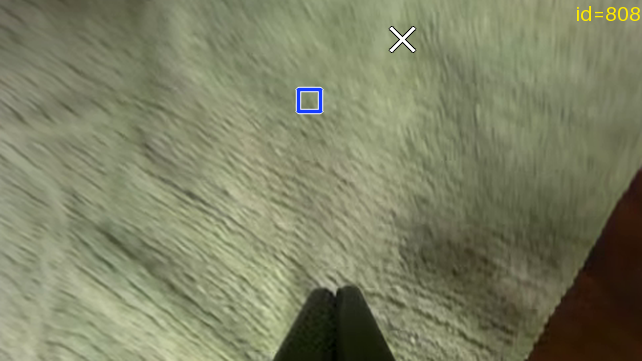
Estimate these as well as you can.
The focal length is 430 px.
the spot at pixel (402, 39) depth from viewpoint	12.7 cm
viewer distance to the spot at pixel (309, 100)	13.9 cm
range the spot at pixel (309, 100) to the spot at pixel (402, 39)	3.5 cm
